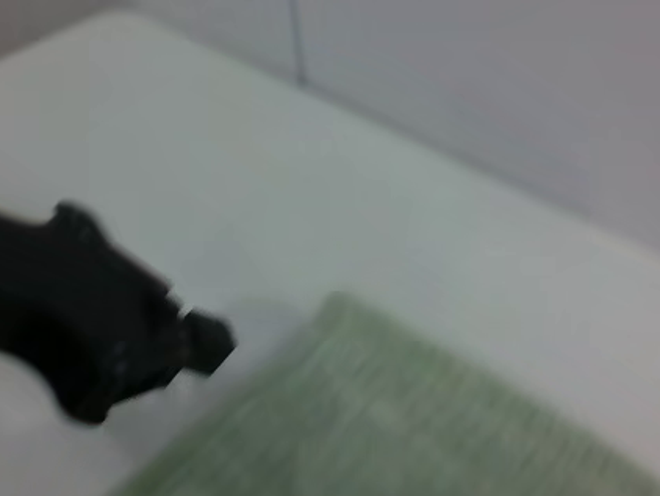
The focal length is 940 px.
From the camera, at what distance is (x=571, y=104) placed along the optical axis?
535mm

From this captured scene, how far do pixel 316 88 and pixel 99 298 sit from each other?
373 mm

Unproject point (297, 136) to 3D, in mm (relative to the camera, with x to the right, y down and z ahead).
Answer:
(-22, -78, 661)

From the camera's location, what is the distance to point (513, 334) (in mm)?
512

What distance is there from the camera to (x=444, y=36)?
22.48 inches

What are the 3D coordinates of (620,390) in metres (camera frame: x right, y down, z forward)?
(0.144, 0.071, 0.482)

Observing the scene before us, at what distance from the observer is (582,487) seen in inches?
17.24

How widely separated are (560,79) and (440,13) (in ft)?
0.275

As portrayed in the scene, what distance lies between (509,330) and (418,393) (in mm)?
68

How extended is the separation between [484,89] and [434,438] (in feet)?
0.735

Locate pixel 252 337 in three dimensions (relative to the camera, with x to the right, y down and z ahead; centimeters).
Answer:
(-4.2, 4.9, 51.8)

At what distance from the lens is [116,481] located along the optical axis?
0.452 meters

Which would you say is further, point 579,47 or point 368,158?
point 368,158

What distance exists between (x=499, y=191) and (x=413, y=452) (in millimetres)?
211

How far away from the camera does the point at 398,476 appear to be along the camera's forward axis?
44.5 cm

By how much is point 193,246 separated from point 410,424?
187mm

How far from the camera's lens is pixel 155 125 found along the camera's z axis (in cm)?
68.0

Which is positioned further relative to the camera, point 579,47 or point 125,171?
point 125,171

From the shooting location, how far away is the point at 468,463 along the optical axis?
449 millimetres

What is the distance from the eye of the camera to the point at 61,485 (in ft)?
1.480

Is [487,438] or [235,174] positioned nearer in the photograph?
[487,438]
